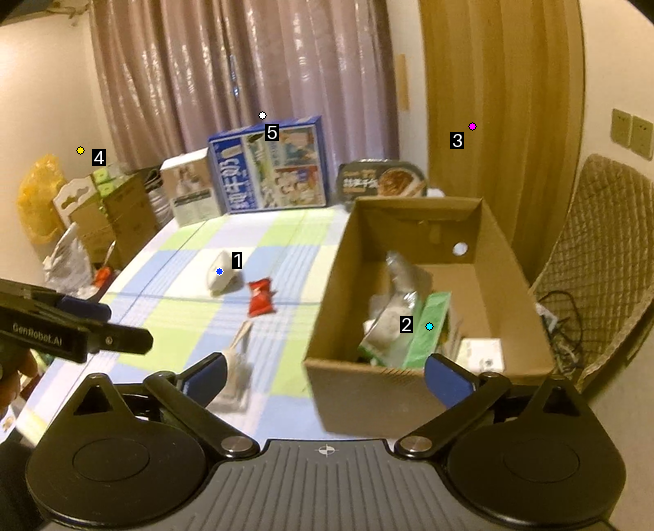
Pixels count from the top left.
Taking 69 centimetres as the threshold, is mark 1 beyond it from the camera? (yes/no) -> No
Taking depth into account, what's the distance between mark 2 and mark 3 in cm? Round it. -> 63 centimetres
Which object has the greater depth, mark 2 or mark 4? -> Mark 4
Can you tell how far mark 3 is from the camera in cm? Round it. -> 66 centimetres
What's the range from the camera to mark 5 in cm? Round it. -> 144 centimetres
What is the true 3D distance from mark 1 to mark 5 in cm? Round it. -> 128 centimetres
